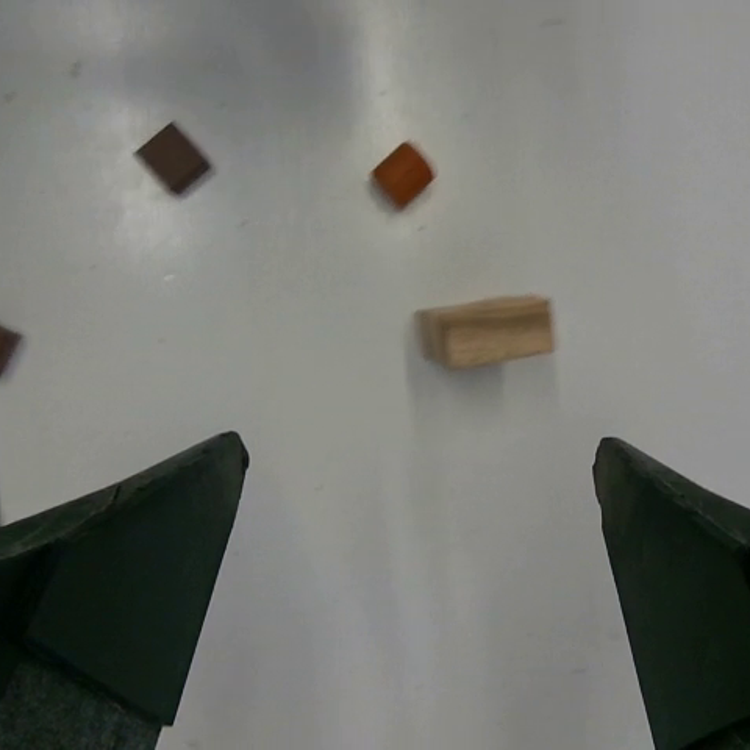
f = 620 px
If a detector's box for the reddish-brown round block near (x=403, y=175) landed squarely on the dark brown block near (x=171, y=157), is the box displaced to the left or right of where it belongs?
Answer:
left
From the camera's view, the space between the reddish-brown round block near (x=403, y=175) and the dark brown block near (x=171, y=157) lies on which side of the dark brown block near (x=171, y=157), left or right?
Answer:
right
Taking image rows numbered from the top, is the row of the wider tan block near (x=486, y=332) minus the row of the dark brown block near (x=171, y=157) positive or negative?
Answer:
positive
